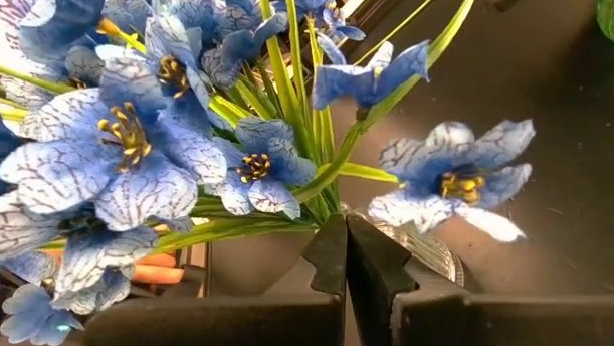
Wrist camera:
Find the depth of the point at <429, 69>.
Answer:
409 mm
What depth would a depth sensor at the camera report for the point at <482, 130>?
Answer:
310 mm
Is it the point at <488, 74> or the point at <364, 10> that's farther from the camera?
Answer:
The point at <364, 10>
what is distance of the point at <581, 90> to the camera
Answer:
262 mm
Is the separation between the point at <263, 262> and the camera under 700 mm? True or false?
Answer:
True
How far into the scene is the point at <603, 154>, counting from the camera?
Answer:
229 mm
